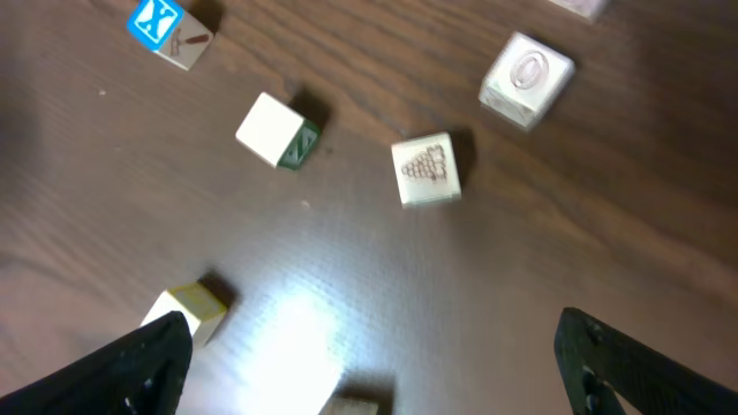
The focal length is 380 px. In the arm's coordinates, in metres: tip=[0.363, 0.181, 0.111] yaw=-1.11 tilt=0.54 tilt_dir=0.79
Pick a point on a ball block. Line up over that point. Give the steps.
Ball block: pixel (170, 32)
Spot straight below the gripper: (406, 283)
Gap right in the picture ≈ -0.137 m
Gap up in the picture ≈ 0.146 m
Picture right, in the arm's axes = (cos(yaw), sin(yaw)) = (cos(-1.11), sin(-1.11)) = (0.445, -0.896)
Picture up, in the arm's axes = (-sin(yaw), cos(yaw)) = (0.896, 0.445)
Move = gap right × picture right + gap up × picture up = -0.137 × (0.445, -0.896) + 0.146 × (0.896, 0.445) = (0.070, 0.188) m
Target = tip + move = (0.363, 0.181) + (0.070, 0.188) = (0.433, 0.369) m
Length of the move = √(0.070² + 0.188²) = 0.201 m
Lined up already (within 0.02 m)? 0.201 ≥ 0.02, so no
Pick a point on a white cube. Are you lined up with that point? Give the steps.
White cube: pixel (423, 159)
Spot straight below the gripper: (406, 283)
Gap right in the picture ≈ 0.011 m
Gap up in the picture ≈ 0.065 m
Picture right, in the arm's axes = (cos(yaw), sin(yaw)) = (cos(-1.11), sin(-1.11)) = (0.445, -0.896)
Picture up, in the arm's axes = (-sin(yaw), cos(yaw)) = (0.896, 0.445)
Move = gap right × picture right + gap up × picture up = 0.011 × (0.445, -0.896) + 0.065 × (0.896, 0.445) = (0.063, 0.019) m
Target = tip + move = (0.363, 0.181) + (0.063, 0.019) = (0.426, 0.200) m
Length of the move = √(0.063² + 0.019²) = 0.066 m
Lined up (within 0.02 m)? 0.066 ≥ 0.02, so no
